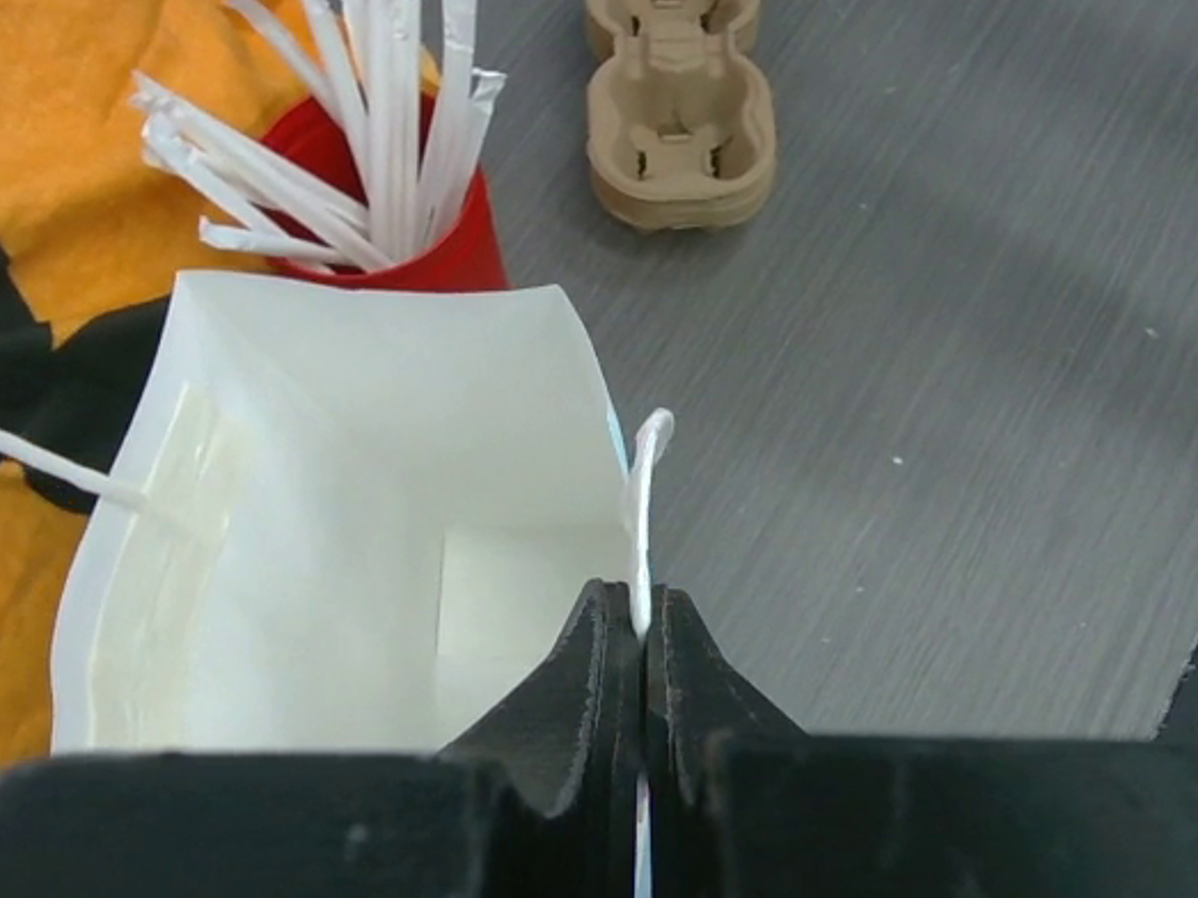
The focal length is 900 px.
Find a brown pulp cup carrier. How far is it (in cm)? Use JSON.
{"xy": [683, 124], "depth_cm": 55.2}
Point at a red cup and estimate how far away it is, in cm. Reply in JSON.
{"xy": [463, 262], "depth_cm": 41.4}
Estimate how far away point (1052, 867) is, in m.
0.032
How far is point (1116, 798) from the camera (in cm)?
3.3
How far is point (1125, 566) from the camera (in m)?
0.506
